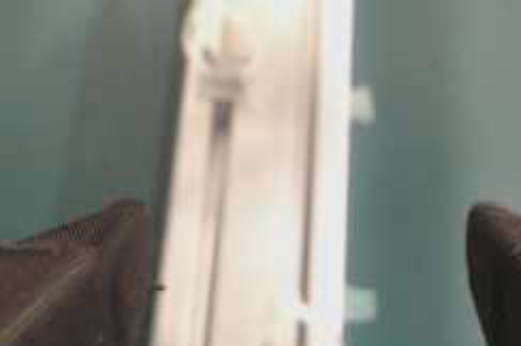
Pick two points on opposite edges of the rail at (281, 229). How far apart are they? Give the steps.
Real span ≈ 6.2 cm
Endpoints: (165, 224), (347, 232)
Span in pixels = √((347 - 165)² + (232 - 224)²) = 182 px
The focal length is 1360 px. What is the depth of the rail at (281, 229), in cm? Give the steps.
Distance from the camera = focal length · real span / span in pixels = 1360 · 6.2 / 182 = 46.3 cm
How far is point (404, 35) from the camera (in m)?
0.55
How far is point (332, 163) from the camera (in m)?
0.48
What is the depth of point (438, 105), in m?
0.53
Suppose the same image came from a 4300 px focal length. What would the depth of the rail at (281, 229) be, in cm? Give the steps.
Distance from the camera = focal length · real span / span in pixels = 4300 · 6.2 / 182 = 146.5 cm
